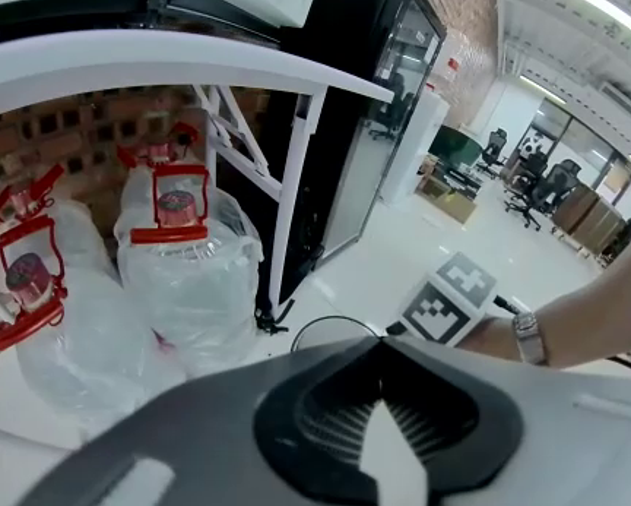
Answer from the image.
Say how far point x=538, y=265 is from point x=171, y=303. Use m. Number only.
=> 2.69
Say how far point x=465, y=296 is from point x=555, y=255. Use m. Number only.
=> 3.40
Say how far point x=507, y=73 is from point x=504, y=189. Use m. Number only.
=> 2.66
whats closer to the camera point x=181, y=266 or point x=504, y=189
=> point x=181, y=266
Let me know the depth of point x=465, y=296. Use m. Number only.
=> 0.15
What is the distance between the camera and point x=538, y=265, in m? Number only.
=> 1.50
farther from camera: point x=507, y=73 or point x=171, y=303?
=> point x=507, y=73
